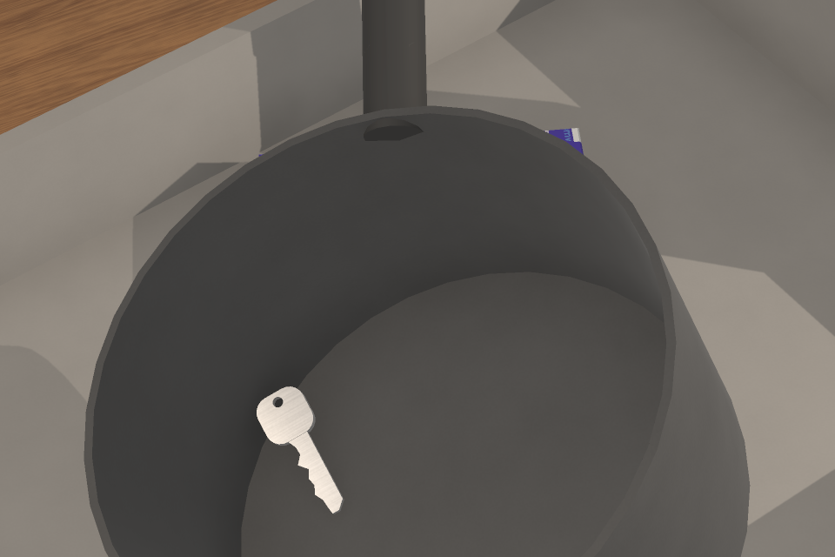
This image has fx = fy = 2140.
Q: which is deeper the spot at [698, 401] or the key at pixel [296, 432]
A: the key at pixel [296, 432]
Q: The key at pixel [296, 432] from the spot at [137, 316], distance? Round it.
A: 9 centimeters
Q: what's the real distance the spot at [308, 53] to the spot at [322, 37]
Round it.
A: 1 centimeter
Q: What depth does the camera see the spot at [217, 22] at? Round it.
A: 203 centimeters
Q: what is distance of the spot at [6, 249] to the camera
Round it.
A: 91 centimeters
